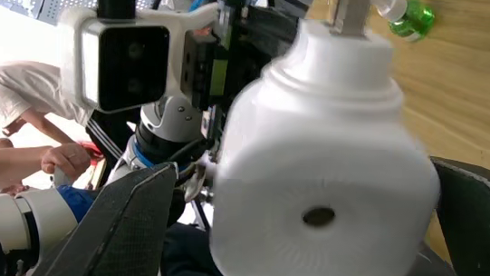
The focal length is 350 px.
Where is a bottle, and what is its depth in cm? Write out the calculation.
Pixel: (410, 17)
Endpoints: (378, 12), (432, 24)
Apparent size = √((432 - 378)² + (24 - 12)²) = 55 px
Actual size ≈ 6.2 cm
Depth = focal length × actual size / apparent size = 350 × 6.2 / 55 = 39.5 cm
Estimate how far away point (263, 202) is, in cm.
8.2
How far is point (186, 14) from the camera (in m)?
0.18
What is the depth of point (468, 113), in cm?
32.0
